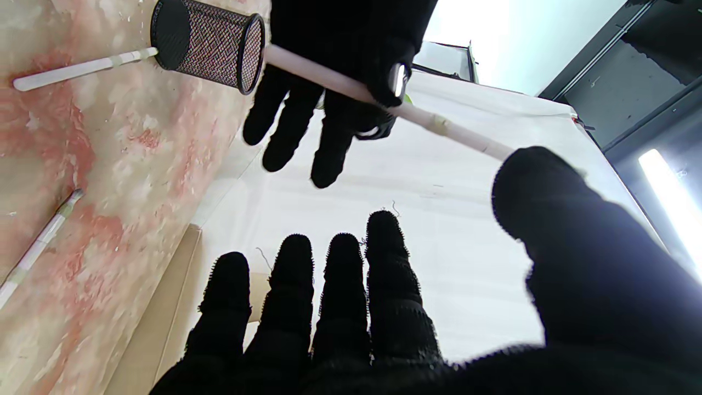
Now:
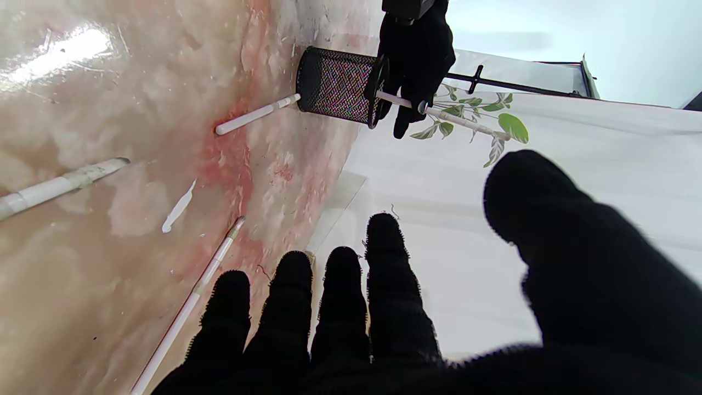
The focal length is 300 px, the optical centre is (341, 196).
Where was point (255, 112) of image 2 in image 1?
[83, 65]
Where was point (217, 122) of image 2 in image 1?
[16, 75]
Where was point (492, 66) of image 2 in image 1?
hidden
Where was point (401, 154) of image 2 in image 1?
hidden
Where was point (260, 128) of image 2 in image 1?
[96, 85]
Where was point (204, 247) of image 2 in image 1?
[19, 228]
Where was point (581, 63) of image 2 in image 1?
[468, 48]
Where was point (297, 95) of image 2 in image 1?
[152, 50]
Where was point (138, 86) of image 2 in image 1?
out of view
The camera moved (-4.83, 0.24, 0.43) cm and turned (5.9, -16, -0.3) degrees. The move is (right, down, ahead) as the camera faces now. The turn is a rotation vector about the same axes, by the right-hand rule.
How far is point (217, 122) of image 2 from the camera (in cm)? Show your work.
Same point in image 1: (16, 75)
Lens distortion: too large to triangulate
Estimated depth ≈ 24.4 cm
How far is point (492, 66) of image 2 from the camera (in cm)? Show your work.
Same point in image 1: hidden, so can't triangulate
Estimated depth ≈ 163.9 cm
